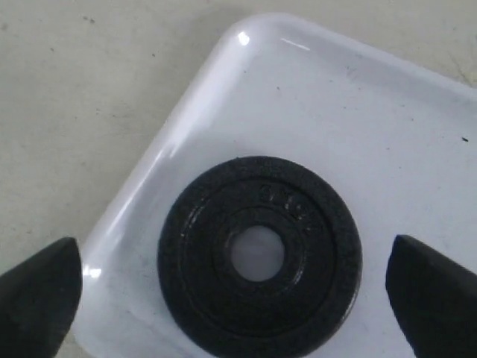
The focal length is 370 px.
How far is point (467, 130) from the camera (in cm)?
17.6
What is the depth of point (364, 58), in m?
0.190
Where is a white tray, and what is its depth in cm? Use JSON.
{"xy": [313, 98], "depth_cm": 18.6}
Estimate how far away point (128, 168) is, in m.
0.184
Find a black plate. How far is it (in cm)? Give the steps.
Position in the image: (202, 254)
Opposite edges: (158, 256), (361, 256)
Span in the image = 361 − 158 = 203 px
Real span ≈ 8.3 cm
Depth = focal length × real span / span in the image = 370 × 8.3 / 203 = 15.1 cm
